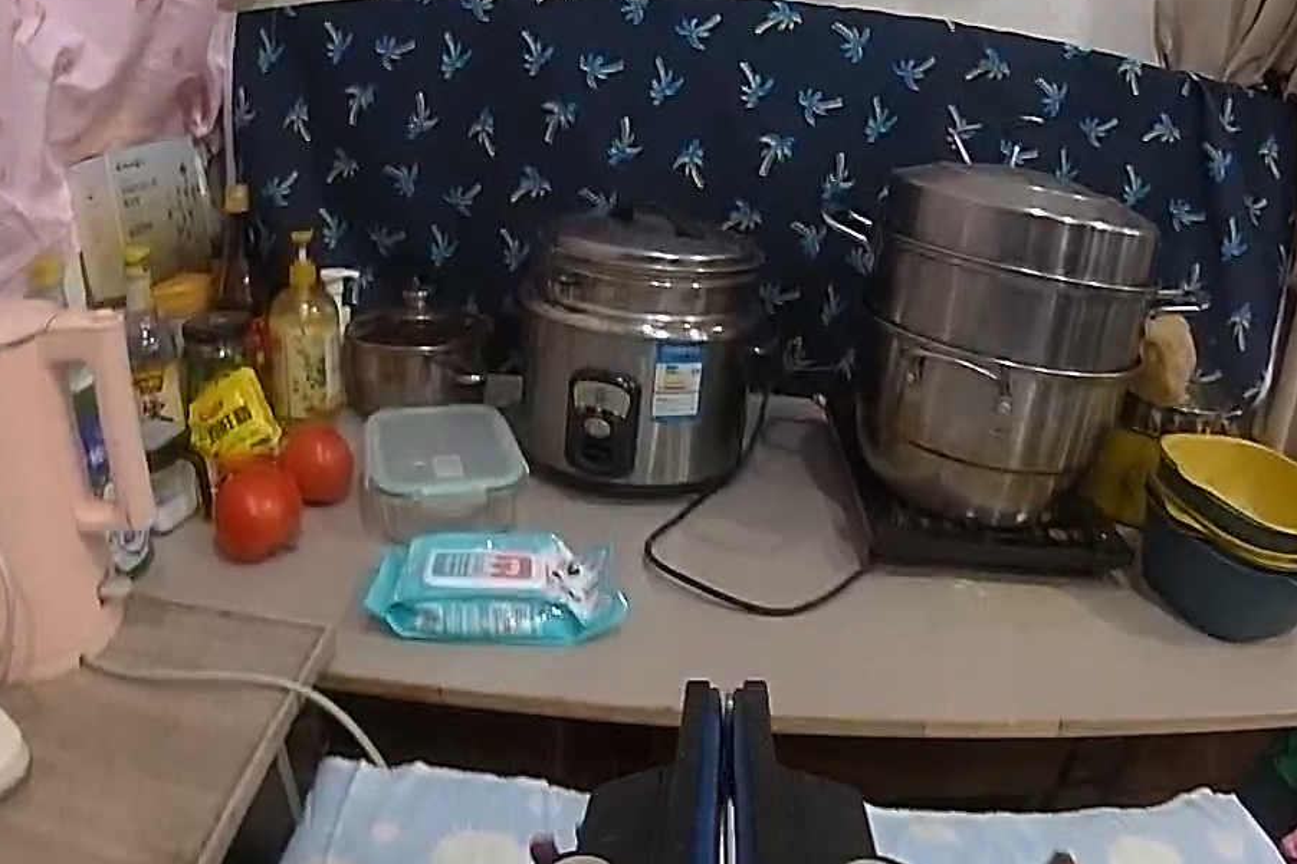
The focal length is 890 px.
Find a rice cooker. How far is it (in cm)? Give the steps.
Position in the image: (640, 304)
Edge pixels: (523, 344), (752, 352)
Size in pixels = sqrt((752 - 523)^2 + (352 - 344)^2) = 229 px
True size ≈ 22.7 cm
Depth = focal length * true size / size in pixels = 890 * 22.7 / 229 = 88.2 cm
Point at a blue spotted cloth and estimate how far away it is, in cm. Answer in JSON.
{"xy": [393, 848], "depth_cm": 47.1}
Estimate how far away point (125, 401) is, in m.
0.470
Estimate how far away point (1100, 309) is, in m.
0.729
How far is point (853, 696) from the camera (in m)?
0.649
